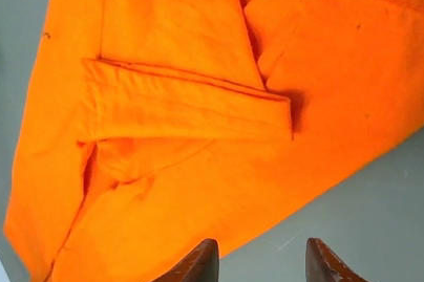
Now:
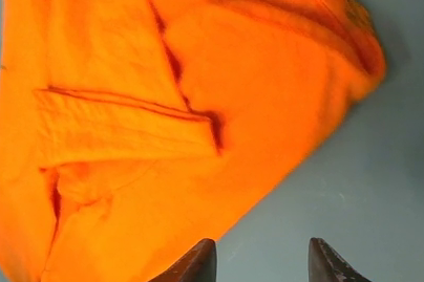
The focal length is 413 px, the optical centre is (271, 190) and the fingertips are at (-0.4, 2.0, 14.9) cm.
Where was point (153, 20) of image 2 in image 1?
out of view
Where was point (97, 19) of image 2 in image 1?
out of view
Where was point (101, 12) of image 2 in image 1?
out of view
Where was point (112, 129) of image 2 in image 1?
[169, 105]
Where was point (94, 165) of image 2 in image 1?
[140, 141]
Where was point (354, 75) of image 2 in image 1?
out of view
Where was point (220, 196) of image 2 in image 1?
[284, 182]
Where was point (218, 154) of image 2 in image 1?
[292, 137]
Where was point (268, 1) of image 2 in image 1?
out of view
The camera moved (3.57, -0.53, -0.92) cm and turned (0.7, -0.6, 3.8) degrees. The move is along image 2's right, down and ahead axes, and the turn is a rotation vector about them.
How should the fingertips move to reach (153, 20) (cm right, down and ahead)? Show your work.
In image 1: out of view, so can't triangulate
Estimated depth ≈ 19.5 cm
Right of the camera = (x - centre x) · depth / focal length = (153 - 271) · 19.5 / 413 = -5.6 cm
Down from the camera = (y - centre y) · depth / focal length = (20 - 190) · 19.5 / 413 = -8.0 cm
Offset = (right, down, depth) - fingertips = (-5.6, -8.0, 19.5) - (-0.4, 2.0, 14.9) = (-5.2, -10.0, 4.6) cm
Would closing now pinch that exact spot? no
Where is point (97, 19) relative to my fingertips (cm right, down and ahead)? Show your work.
In image 1: out of view, so can't triangulate
Estimated depth ≈ 22.0 cm
Right of the camera ≈ -9.4 cm
Down from the camera ≈ -9.2 cm
Offset = (right, down, depth) - fingertips = (-9.4, -9.2, 22.0) - (-0.4, 2.0, 14.9) = (-9.0, -11.2, 7.1) cm
Would closing now pinch that exact spot? no
